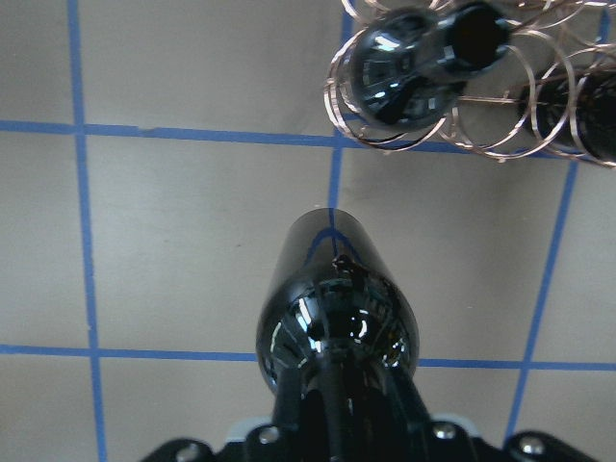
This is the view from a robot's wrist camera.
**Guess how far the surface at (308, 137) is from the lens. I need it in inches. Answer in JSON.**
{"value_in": 16.8}

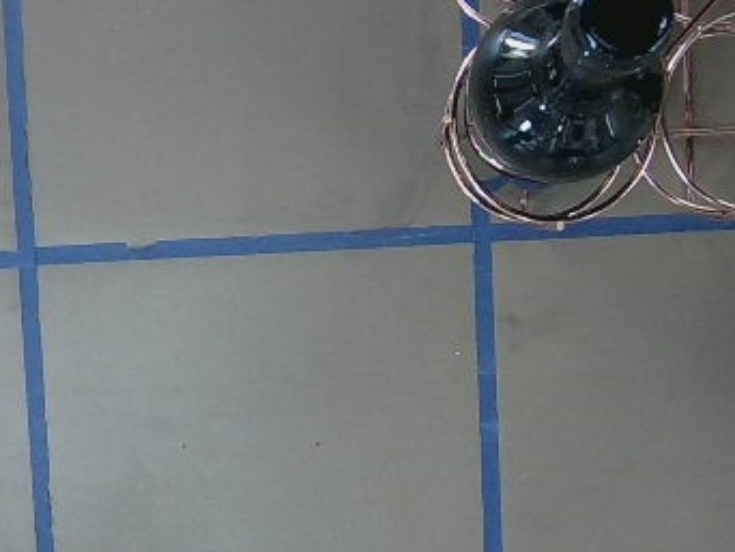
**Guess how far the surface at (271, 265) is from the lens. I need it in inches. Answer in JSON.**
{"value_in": 20.9}

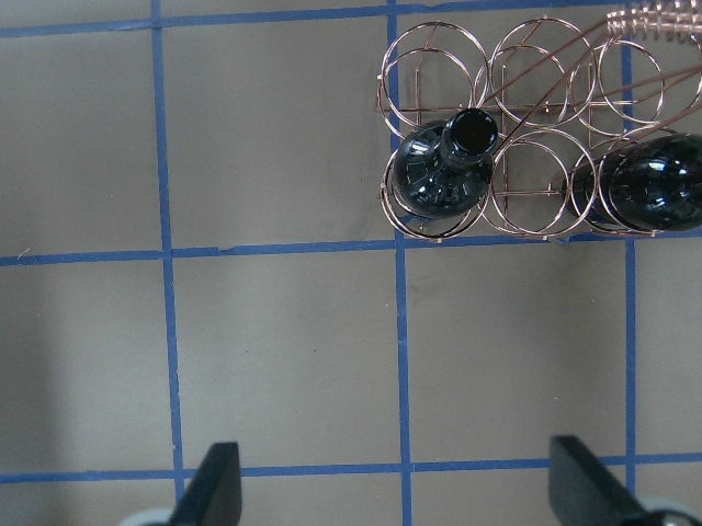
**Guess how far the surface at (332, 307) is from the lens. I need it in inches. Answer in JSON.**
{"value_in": 20.9}

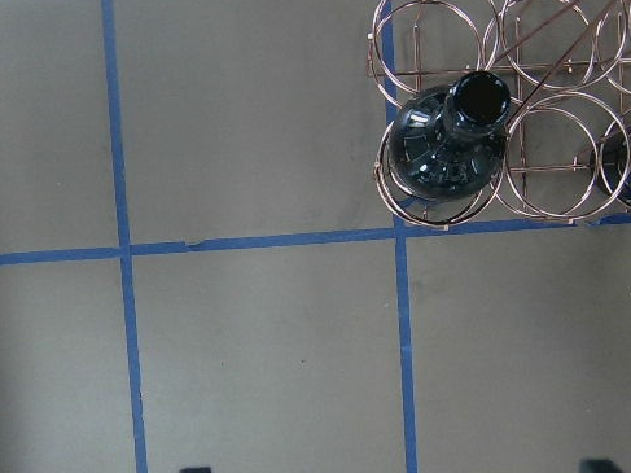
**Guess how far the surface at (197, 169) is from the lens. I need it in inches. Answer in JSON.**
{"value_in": 21.1}

